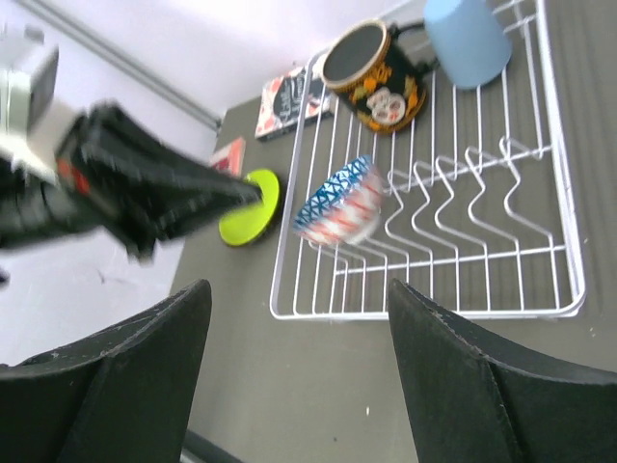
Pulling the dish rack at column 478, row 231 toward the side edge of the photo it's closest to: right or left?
Right.
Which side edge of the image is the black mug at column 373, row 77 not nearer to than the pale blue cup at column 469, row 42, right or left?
Right.
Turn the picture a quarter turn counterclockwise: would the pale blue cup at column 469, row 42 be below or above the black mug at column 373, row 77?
Above.
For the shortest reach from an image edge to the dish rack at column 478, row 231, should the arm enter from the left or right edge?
Right.
